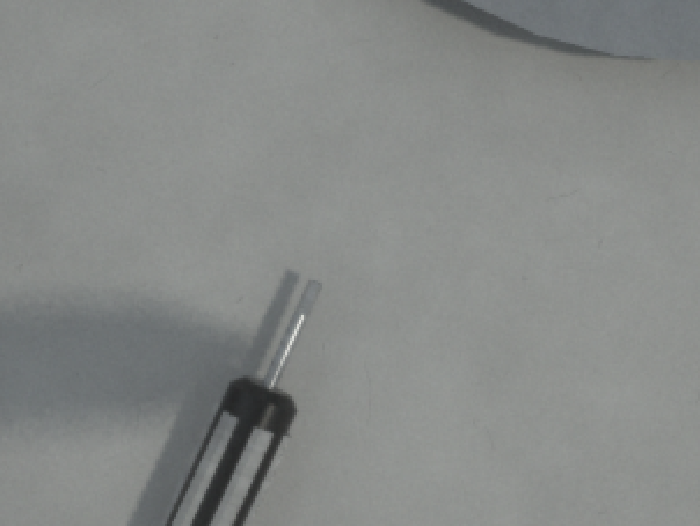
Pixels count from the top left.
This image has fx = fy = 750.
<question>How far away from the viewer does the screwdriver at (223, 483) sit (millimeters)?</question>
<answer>Looks like 194 mm.</answer>
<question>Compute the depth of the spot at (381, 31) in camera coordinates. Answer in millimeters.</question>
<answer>Around 226 mm.</answer>
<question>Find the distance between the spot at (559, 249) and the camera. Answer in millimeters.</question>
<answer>226 mm or so.</answer>
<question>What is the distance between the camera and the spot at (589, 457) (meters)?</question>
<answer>The spot at (589, 457) sits about 0.222 m away.</answer>
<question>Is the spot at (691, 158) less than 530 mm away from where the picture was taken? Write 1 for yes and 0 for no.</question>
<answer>1</answer>
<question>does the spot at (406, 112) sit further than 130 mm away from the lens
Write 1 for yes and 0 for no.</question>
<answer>1</answer>
